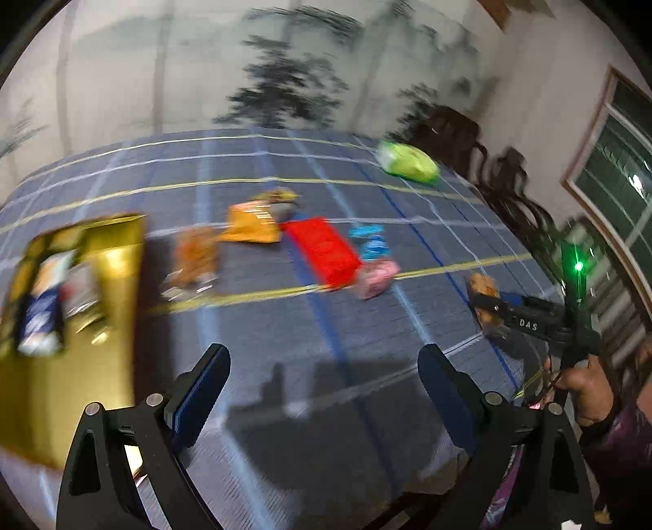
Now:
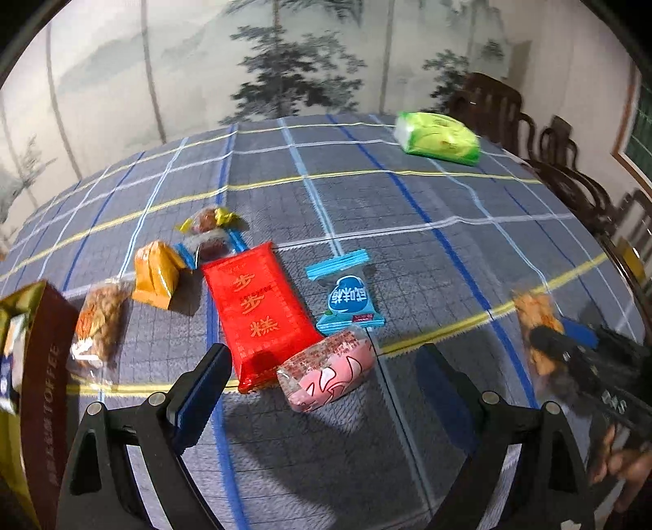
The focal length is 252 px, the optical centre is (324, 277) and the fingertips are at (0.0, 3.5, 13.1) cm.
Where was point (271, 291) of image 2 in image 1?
[334, 240]
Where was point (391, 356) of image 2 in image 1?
[399, 279]
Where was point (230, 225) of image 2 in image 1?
[294, 202]
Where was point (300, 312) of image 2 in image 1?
[350, 252]
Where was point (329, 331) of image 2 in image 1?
[368, 262]
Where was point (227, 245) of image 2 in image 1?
[294, 214]
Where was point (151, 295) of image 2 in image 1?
[249, 236]
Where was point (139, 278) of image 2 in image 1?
[237, 224]
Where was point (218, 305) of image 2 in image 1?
[303, 245]
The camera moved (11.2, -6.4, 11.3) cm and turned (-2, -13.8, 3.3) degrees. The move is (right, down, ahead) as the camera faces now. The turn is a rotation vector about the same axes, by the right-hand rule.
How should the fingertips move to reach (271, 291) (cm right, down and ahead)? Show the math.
Same point in image 1: (334, 240)
Lens distortion: small
Without the rotation = (334, 240) rotated by (2, 13.8, -3.3) degrees = (394, 227)
Shift in x = 394 - 271 = 123 px
Pixels from centre = 394 - 324 = 70 px
Depth = (focal length · move right - pixels from centre · move ahead) / shift = (252 · 11.2 - 70 · 11.3) / 123 = (2822.4 - 791) / 123 = 2031.4 / 123 = 16.5 cm
Right of the camera ≈ -3.6 cm
Down from the camera ≈ 1.0 cm
From the fingertips = (right, down, depth) - fingertips = (-3.6, 1.0, 16.5) - (0.0, 3.5, 13.1) = (-3.6, -2.5, 3.4) cm
If I closed now, would that point be between the fingertips? no
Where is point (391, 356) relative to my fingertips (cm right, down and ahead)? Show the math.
Same point in image 1: (399, 279)
Lens distortion: small
Without the rotation = (399, 279) rotated by (2, 13.8, -3.3) degrees = (471, 263)
Shift in y = 263 - 356 = -93 px
Pixels from centre = 263 - 277 = -14 px
Depth = (focal length · move down - pixels from centre · move ahead) / shift = (252 · (-6.4) - (-14) · 11.3) / (-93) = (-1612.8 - (-158.2)) / (-93) = -1454.6 / (-93) = 15.6 cm
Right of the camera ≈ 4.4 cm
Down from the camera ≈ 5.3 cm
From the fingertips = (right, down, depth) - fingertips = (4.4, 5.3, 15.6) - (0.0, 3.5, 13.1) = (4.4, 1.8, 2.5) cm
If I closed now, would that point be between the fingertips? no
